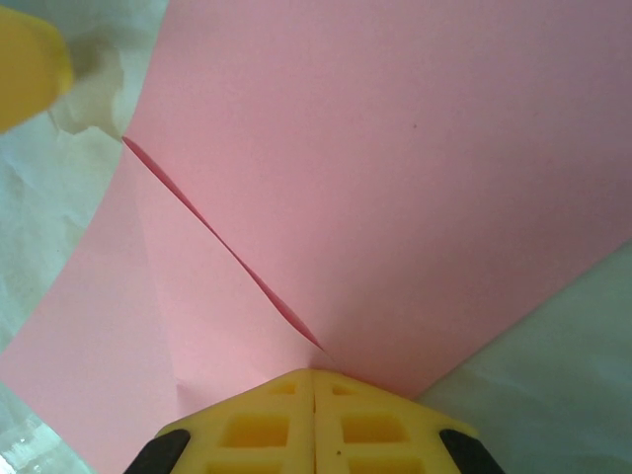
[request] Compute the depth of the spot at pixel column 209, row 47 in camera coordinates. A rough figure will do. Say it as you would aloud.
[reply] Seventy-six millimetres
[request] Tell me how far into the scene the paper at column 395, row 179 sits, measured from the camera. A rough figure will do. Say it as you would aloud.
[reply] Sixty-five millimetres
[request] Please determine how far apart the paper at column 395, row 179 and the spot at pixel column 209, row 363 are. A rough figure will do. Say it as you would aloud.
[reply] Seventy-one millimetres
[request] Let me know the depth of the spot at pixel column 465, row 386. A rough figure will do. Say it as you would aloud.
[reply] Seventy millimetres
[request] please estimate depth for the spot at pixel column 429, row 234
A rough figure will do. Say it as you would aloud.
[reply] Sixty-five millimetres
